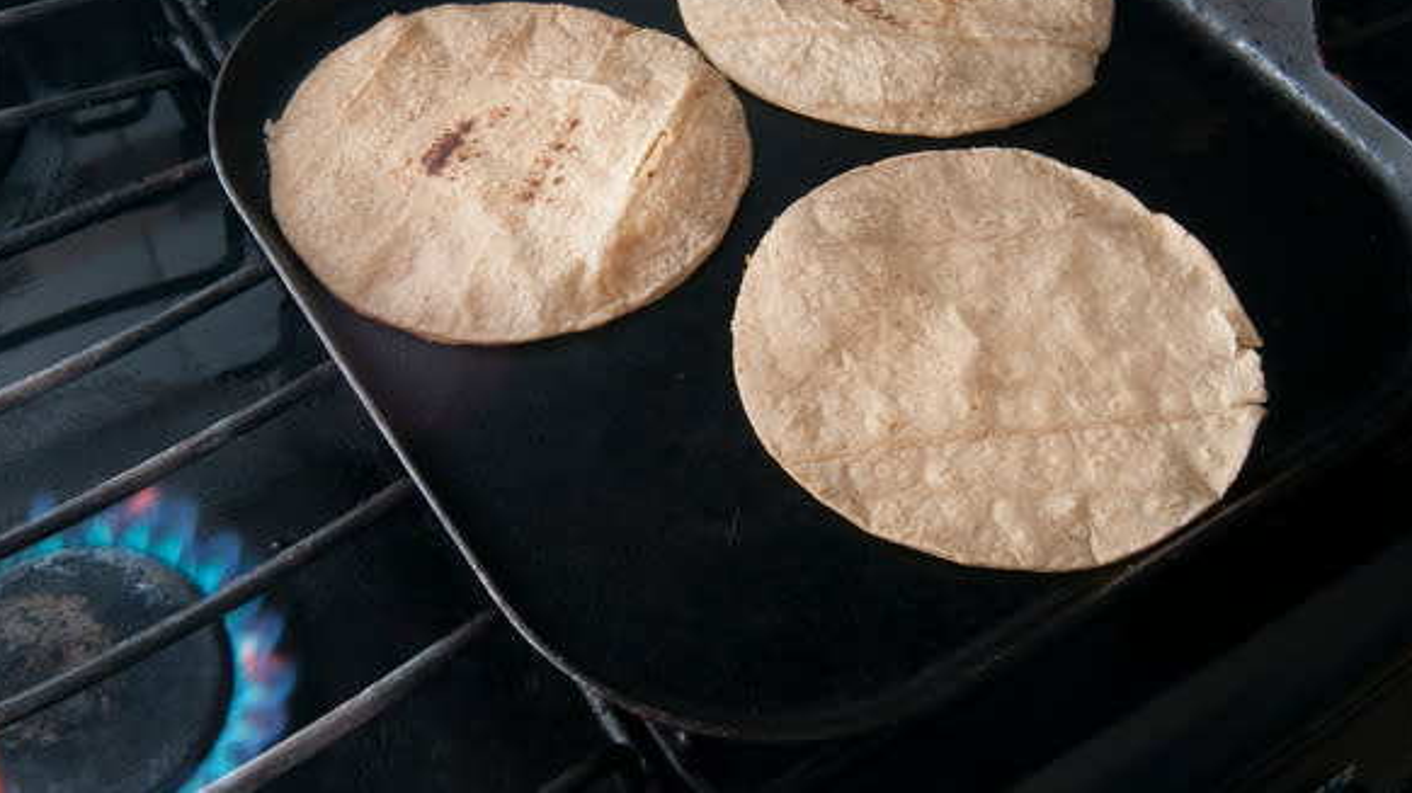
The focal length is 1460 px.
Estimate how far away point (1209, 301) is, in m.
0.373
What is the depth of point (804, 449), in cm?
35.1
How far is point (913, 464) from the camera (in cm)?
35.1
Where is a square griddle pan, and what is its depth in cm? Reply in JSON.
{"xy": [658, 406], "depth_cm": 36.3}
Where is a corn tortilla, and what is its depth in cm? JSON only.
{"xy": [995, 362], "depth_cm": 36.4}
